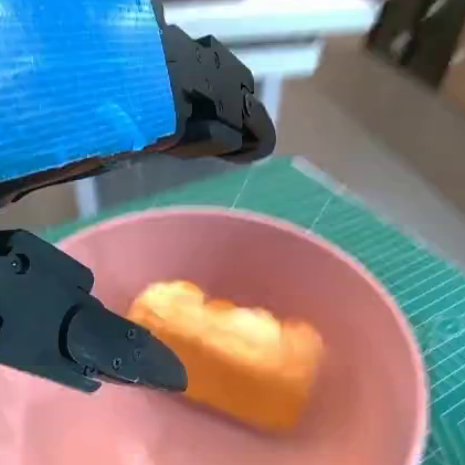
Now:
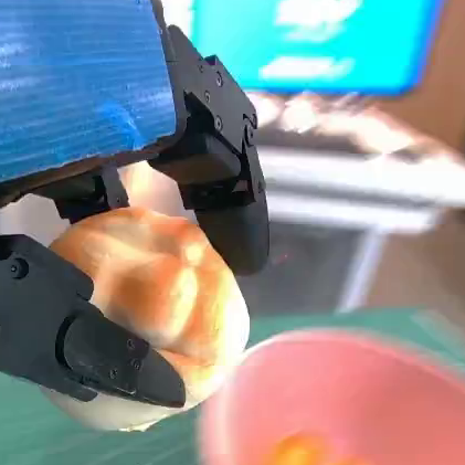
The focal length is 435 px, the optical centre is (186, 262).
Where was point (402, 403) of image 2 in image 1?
[247, 263]
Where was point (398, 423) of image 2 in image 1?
[247, 285]
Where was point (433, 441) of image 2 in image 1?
[281, 295]
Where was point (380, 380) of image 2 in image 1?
[222, 243]
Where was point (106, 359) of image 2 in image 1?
on the gripper
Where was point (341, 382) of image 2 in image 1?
[182, 255]
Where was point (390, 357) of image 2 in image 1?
[227, 215]
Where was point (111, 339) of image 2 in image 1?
on the gripper
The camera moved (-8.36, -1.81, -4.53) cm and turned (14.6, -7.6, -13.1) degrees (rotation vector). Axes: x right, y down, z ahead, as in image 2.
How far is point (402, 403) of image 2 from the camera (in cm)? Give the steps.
Same point in image 1: (247, 263)
Lens distortion: small
Corrected for the turn = (247, 263) rotated by (-14.6, 7.6, 13.1) degrees = (295, 399)
Shift in x = 295 - 402 = -107 px
Pixels from centre = 295 - 186 = 109 px
Depth = (focal length * move right - pixels from centre * move ahead) / shift = (435 * (-8.36) - 109 * (-4.53)) / (-107) = (-3636.6 - (-493.77)) / (-107) = -3142.83 / (-107) = 29.4 cm
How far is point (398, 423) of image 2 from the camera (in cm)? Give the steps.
Same point in image 1: (247, 285)
Lens distortion: small
Corrected for the turn = (247, 285) rotated by (-14.6, 7.6, 13.1) degrees = (291, 423)
Shift in x = 291 - 398 = -107 px
Pixels from centre = 291 - 186 = 105 px
Depth = (focal length * move right - pixels from centre * move ahead) / shift = (435 * (-8.36) - 105 * (-4.53)) / (-107) = (-3636.6 - (-475.65)) / (-107) = -3160.95 / (-107) = 29.5 cm
